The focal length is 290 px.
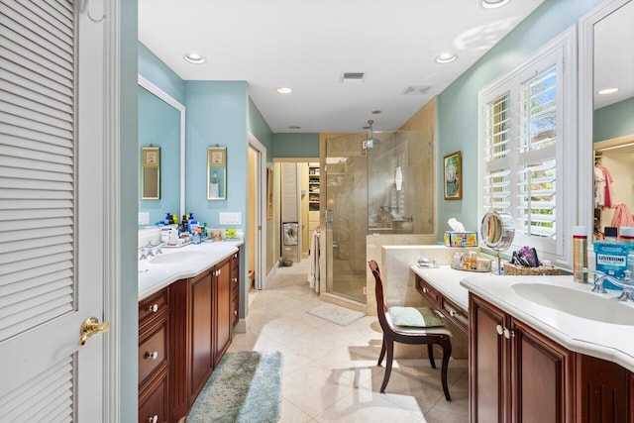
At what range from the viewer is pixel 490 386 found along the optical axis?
1.22 metres

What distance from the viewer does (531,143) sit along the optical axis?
73.7 inches

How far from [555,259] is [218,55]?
9.34 feet

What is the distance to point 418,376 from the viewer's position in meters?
2.15

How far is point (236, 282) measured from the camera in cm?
279

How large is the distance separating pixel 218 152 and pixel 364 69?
1614 millimetres

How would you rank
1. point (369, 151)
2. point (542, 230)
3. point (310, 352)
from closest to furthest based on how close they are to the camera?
point (542, 230) → point (310, 352) → point (369, 151)

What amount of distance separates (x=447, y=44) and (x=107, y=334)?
2722 millimetres

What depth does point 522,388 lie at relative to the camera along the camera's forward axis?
3.38 ft

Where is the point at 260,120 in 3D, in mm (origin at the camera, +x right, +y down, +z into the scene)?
(-775, -1240, 3916)

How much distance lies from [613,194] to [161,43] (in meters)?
3.00

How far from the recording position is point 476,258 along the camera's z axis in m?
2.19

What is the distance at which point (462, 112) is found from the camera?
108 inches

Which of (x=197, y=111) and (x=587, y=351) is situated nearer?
(x=587, y=351)

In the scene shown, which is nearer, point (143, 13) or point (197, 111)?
point (143, 13)

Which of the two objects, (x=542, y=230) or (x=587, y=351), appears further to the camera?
(x=542, y=230)

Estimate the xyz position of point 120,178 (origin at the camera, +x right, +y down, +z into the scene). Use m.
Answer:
(-0.64, -0.11, 0.94)

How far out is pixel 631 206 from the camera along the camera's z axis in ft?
4.06

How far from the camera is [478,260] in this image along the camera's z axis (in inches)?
85.0

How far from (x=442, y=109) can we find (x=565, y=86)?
165 cm

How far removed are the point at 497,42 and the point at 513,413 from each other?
2.42m

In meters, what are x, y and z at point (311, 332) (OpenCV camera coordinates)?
(-0.06, 1.23, 2.92)

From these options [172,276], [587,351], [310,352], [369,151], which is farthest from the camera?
[369,151]
